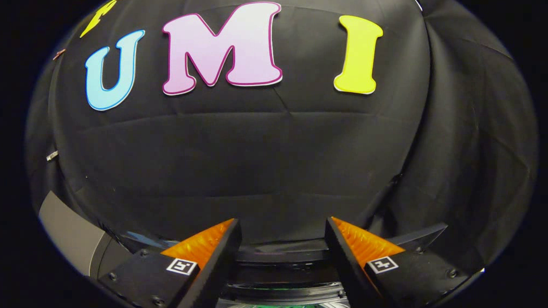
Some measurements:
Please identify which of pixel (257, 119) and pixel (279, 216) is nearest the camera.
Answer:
pixel (257, 119)
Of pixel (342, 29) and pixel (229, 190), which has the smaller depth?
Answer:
pixel (342, 29)
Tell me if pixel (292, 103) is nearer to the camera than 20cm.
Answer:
no
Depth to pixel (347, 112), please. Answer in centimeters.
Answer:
around 48.9cm
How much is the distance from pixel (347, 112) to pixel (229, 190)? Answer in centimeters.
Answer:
around 47.4cm
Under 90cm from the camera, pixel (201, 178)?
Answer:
yes
